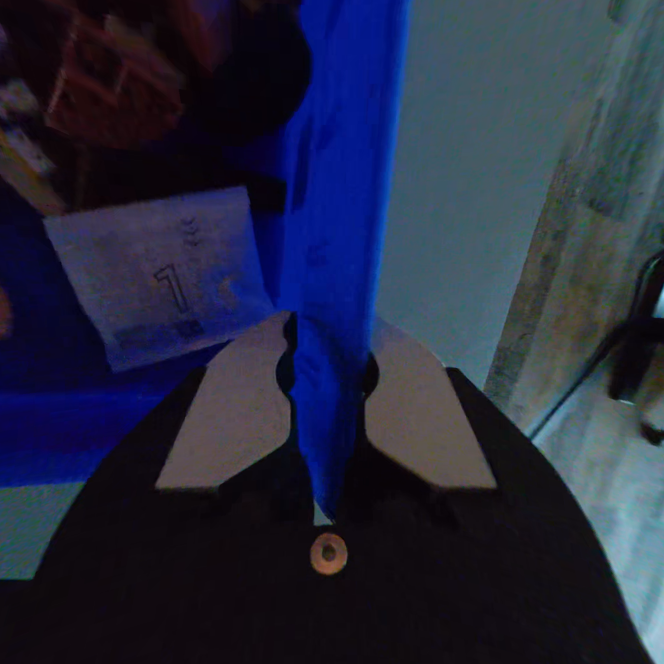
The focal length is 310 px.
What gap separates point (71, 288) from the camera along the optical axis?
153 mm

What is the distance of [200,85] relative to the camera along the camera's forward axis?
0.464 feet

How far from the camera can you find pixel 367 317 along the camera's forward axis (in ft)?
0.308

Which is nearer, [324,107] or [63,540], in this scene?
[63,540]

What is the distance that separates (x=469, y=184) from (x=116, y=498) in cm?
23.0

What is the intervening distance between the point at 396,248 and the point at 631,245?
1331 mm

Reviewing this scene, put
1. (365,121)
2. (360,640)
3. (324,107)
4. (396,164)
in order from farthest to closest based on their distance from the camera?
(396,164) → (324,107) → (365,121) → (360,640)

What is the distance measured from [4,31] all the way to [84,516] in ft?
0.619

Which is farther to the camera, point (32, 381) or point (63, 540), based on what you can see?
point (32, 381)

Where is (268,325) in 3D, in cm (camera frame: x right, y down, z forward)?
(-2.3, -0.2, 11.2)

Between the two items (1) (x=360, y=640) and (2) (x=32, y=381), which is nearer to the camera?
(1) (x=360, y=640)

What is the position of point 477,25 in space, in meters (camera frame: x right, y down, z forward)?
(0.086, -0.182, 0.188)

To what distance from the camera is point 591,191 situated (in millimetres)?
1001

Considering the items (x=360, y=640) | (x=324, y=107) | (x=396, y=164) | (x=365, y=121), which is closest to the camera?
(x=360, y=640)

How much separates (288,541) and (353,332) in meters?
0.061

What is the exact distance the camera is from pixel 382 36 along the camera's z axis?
3.46 inches

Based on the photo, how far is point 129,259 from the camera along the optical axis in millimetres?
149

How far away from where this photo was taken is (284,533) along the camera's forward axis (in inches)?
2.01

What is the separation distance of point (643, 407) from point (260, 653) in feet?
5.541

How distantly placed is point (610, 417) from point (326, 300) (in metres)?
1.517

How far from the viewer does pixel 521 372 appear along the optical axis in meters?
1.046

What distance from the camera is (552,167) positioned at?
0.214 metres

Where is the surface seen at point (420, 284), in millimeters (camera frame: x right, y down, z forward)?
(58, -31, 206)
